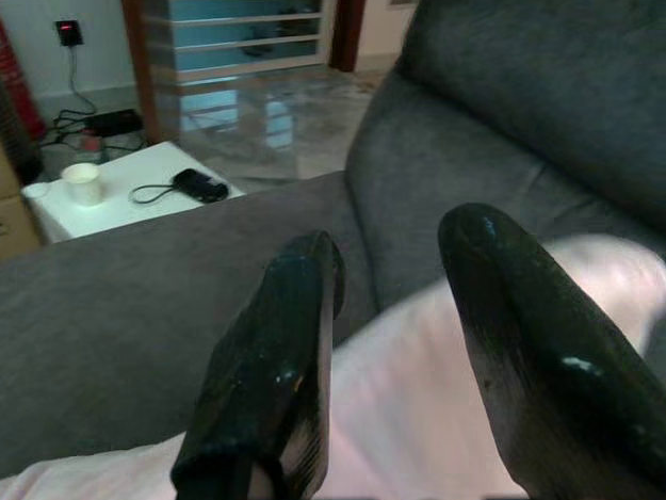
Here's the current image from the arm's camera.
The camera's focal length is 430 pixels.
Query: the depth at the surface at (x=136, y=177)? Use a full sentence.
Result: From the viewpoint of this photo, the surface at (x=136, y=177) is 100.0cm away.
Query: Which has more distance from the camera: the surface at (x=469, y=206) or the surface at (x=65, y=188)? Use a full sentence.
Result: Comparing how far the surface at (x=65, y=188) and the surface at (x=469, y=206) are from the camera, the farther is the surface at (x=65, y=188).
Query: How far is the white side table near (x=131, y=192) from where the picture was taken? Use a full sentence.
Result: The white side table near (x=131, y=192) appears at a camera distance of 95.7cm.
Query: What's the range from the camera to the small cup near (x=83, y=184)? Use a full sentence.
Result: The z-distance from the camera to the small cup near (x=83, y=184) is 87.5cm.
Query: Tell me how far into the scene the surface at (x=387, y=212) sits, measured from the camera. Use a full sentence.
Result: The estimated depth of the surface at (x=387, y=212) from the camera is 57.3cm.
